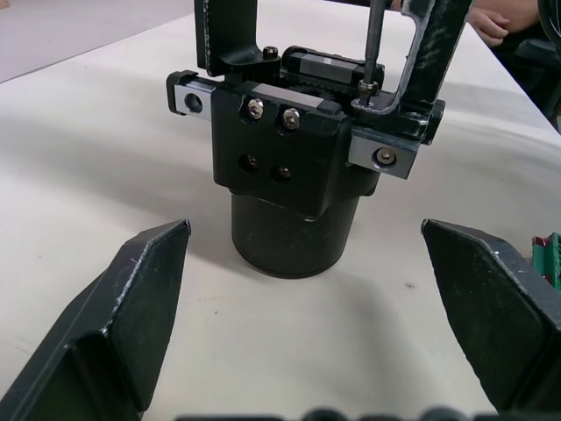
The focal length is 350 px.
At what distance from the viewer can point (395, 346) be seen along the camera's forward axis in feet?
0.355

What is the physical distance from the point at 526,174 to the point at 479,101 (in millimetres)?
111

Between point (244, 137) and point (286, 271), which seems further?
point (286, 271)

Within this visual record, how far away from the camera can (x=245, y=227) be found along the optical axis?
0.122 m

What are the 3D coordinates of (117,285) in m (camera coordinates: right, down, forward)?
(-0.030, 0.014, 0.064)

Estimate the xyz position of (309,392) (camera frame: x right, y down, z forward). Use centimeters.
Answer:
(0.8, 5.1, 9.5)

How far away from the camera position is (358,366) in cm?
10.2

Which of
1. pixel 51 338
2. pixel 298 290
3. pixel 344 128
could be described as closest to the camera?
pixel 51 338

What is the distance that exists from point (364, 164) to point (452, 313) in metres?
0.043

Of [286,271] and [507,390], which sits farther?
[286,271]

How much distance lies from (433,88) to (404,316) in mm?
76

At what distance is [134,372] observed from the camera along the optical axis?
2.48 inches

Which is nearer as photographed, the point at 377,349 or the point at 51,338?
the point at 51,338

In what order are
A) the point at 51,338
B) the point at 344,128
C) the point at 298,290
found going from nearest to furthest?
1. the point at 51,338
2. the point at 344,128
3. the point at 298,290

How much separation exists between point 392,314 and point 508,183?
12.8cm

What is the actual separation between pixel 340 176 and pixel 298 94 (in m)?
0.024

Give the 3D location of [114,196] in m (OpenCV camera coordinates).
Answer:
(-0.072, -0.006, 0.150)

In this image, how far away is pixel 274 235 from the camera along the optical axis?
4.59 inches

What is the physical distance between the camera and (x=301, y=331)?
11.0 cm

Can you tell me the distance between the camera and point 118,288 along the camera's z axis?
6.3 cm

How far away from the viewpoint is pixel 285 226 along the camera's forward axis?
113mm

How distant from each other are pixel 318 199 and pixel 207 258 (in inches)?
2.24

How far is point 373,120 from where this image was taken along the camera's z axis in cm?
8.8
